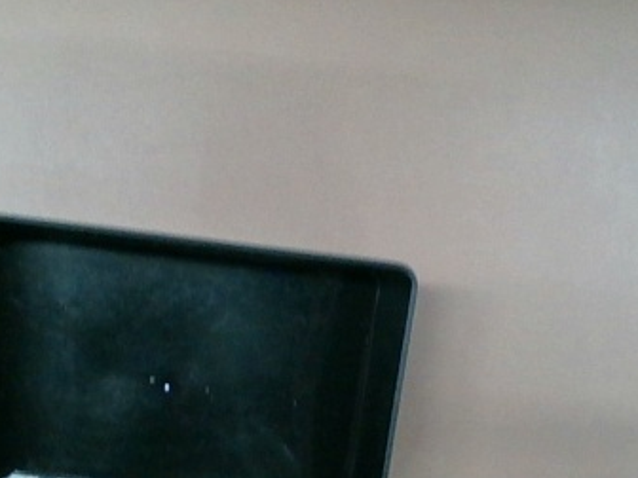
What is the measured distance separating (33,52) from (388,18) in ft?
0.865

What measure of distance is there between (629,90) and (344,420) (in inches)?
12.76

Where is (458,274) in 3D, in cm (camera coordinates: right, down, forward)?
(10.5, 2.8, 56.3)

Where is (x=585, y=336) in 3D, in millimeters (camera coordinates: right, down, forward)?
(202, 75, 567)

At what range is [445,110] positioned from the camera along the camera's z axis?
0.563 m

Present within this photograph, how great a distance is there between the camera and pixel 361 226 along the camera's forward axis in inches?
22.04

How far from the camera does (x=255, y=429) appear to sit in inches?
21.98

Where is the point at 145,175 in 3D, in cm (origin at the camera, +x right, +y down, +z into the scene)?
(-13.1, -4.7, 55.2)

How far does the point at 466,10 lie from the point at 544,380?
0.925 ft

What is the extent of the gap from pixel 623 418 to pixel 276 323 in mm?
277

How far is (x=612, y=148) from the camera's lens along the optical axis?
1.864 feet

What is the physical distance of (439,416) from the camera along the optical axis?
22.16 inches

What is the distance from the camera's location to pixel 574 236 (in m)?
0.567

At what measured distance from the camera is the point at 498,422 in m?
0.565

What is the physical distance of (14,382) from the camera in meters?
0.550

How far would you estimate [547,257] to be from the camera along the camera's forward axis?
1.857ft

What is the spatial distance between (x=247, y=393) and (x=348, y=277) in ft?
0.387

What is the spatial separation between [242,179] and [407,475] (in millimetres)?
261
